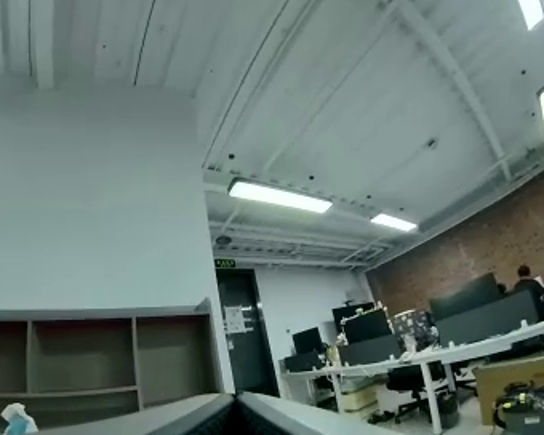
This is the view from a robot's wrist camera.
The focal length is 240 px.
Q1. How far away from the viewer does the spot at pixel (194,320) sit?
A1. 77.1 cm.

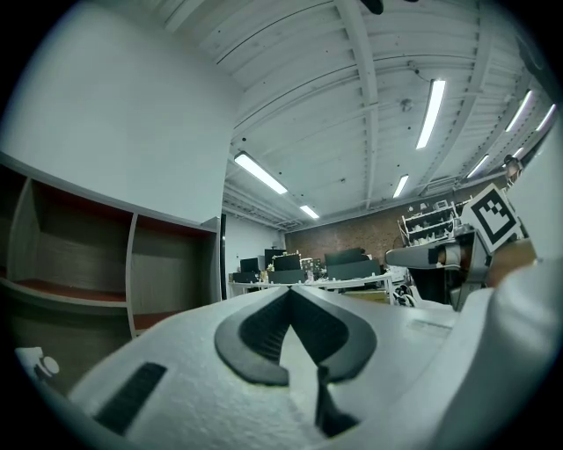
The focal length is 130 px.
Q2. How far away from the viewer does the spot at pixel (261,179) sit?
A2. 200.8 cm.

